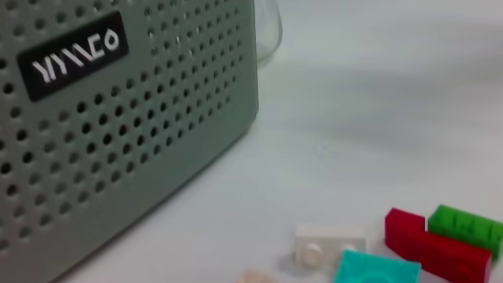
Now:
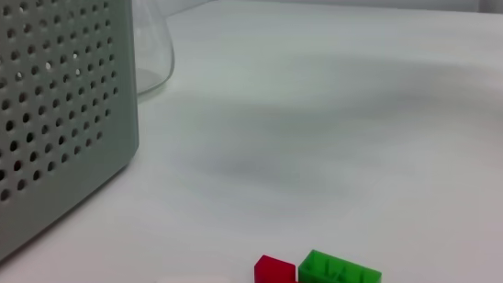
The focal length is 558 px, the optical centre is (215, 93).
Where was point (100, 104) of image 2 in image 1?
[228, 70]
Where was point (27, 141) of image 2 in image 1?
[173, 102]
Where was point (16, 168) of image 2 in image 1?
[164, 126]
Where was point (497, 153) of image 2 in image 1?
out of view
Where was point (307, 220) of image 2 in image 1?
[430, 178]
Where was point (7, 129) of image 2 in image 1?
[158, 91]
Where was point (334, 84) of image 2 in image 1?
[446, 49]
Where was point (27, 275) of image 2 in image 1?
[175, 219]
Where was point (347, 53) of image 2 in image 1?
[457, 19]
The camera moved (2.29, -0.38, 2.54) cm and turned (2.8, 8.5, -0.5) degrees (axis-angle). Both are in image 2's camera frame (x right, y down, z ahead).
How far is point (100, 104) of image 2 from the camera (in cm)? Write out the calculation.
Same point in image 1: (228, 70)
Lens distortion: small
Without the rotation = (228, 70) rotated by (-2.8, -8.5, 0.5) degrees = (145, 97)
Disparity in x = 145 - 100 = 45 px
Pixels from centre = 145 - 215 = -70 px
Depth = (focal length × move right - pixels from centre × move ahead) / disparity = (558 × 2.29 - (-70) × 2.54) / 45 = (1277.82 - (-177.8)) / 45 = 1455.62 / 45 = 32.3 cm
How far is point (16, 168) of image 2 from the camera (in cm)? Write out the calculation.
Same point in image 1: (164, 126)
Lens distortion: small
Without the rotation = (164, 126) rotated by (-2.8, -8.5, 0.5) degrees = (78, 154)
Disparity in x = 78 - 16 = 62 px
Pixels from centre = 78 - 215 = -137 px
Depth = (focal length × move right - pixels from centre × move ahead) / disparity = (558 × 2.29 - (-137) × 2.54) / 62 = (1277.82 - (-347.98)) / 62 = 1625.8 / 62 = 26.2 cm
